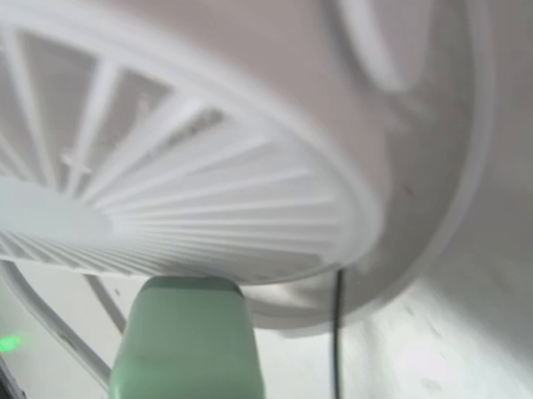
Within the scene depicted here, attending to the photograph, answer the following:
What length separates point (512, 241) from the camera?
12.5cm

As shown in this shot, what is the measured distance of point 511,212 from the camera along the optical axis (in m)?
0.12

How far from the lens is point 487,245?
0.13m

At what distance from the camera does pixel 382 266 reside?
14.1 centimetres

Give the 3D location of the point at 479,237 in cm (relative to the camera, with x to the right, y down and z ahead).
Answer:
(4.5, 0.7, 12.8)

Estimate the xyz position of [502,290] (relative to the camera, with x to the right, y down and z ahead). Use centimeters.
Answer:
(4.9, 1.8, 12.9)

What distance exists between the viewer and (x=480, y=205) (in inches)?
4.94

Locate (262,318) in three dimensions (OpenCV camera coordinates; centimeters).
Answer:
(-0.3, 3.4, 16.0)

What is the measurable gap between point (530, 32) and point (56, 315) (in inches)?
7.56

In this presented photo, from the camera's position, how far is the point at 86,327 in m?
0.20

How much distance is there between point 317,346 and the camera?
0.15 meters

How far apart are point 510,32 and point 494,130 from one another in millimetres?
19

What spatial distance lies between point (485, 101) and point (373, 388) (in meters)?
0.08

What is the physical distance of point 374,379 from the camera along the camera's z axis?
148 mm

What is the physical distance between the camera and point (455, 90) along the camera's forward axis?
124 mm
